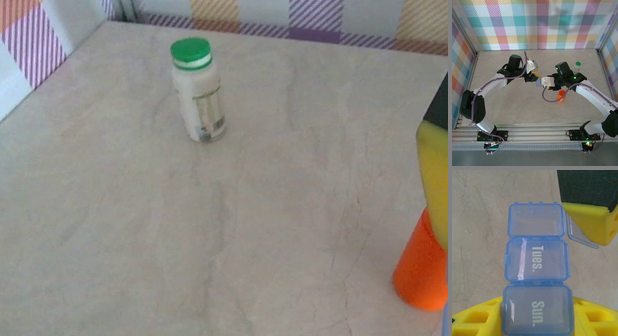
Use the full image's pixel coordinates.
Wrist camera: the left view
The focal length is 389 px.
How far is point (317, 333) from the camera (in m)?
0.315
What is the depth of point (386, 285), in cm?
34.0
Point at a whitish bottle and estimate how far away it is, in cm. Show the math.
Position in the image: (198, 88)
Endpoints: (185, 38), (212, 139)
Size in pixels = √((212 - 185)² + (139 - 38)²) = 105 px
Actual size ≈ 11.0 cm
Distance = focal length × actual size / size in pixels = 389 × 11.0 / 105 = 40.8 cm
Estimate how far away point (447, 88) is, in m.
0.109
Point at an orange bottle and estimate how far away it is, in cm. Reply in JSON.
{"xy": [421, 274], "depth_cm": 29.3}
